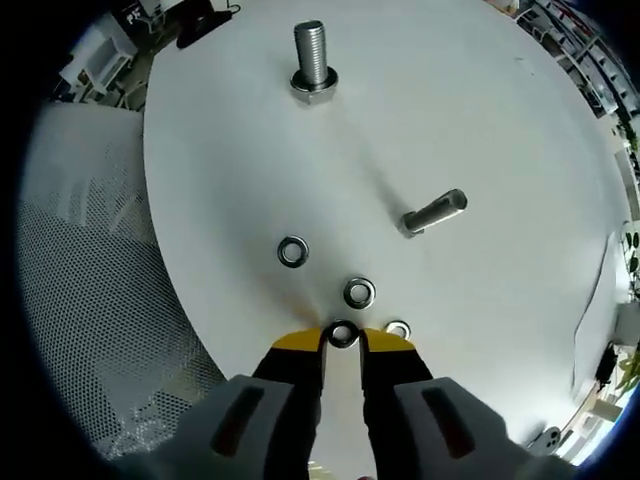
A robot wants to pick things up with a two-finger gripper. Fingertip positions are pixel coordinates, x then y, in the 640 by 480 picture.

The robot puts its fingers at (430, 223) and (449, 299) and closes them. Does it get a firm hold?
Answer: No

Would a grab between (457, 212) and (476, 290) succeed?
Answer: No

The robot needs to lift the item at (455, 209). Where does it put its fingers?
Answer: [[419, 272], [436, 169]]

